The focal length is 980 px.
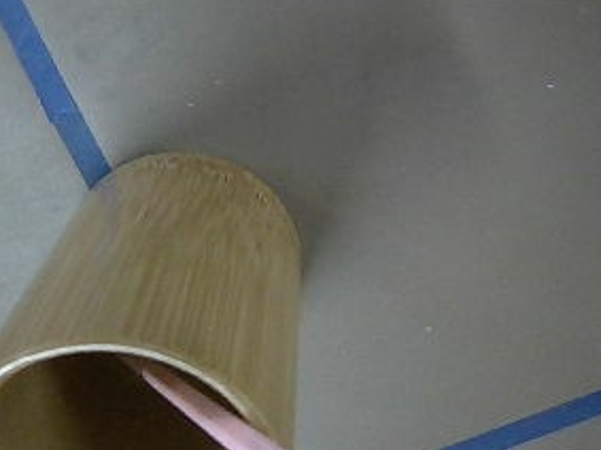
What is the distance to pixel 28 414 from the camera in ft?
0.917

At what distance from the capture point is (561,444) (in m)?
0.373

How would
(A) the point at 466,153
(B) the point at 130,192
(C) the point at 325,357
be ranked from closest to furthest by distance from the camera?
(B) the point at 130,192
(A) the point at 466,153
(C) the point at 325,357

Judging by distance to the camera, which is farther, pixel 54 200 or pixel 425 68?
pixel 54 200

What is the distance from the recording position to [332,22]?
31.2 centimetres

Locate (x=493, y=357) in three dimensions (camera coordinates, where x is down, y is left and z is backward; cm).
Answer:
(4.8, -7.0, -35.9)

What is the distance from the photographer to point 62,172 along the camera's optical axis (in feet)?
1.102

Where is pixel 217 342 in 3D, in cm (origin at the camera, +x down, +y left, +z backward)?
(2.7, 1.9, -23.0)

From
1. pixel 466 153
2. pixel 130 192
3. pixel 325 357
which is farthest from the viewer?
pixel 325 357

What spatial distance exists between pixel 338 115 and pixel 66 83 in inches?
3.55

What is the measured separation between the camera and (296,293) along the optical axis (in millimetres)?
316

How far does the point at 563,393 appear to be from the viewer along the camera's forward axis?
365mm

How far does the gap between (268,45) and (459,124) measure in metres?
0.069

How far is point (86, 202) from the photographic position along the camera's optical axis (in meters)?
0.318

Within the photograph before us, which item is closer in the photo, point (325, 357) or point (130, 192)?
point (130, 192)

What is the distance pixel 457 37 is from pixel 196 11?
8.5cm

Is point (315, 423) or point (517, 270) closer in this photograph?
point (517, 270)

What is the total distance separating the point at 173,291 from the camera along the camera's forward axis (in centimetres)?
24.0

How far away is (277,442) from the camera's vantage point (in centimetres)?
22.5

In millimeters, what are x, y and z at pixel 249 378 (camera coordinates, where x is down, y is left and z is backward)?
(35, 12, -229)

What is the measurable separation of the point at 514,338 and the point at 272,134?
4.54 inches

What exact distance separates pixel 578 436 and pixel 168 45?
209mm

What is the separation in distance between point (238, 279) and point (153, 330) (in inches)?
1.79
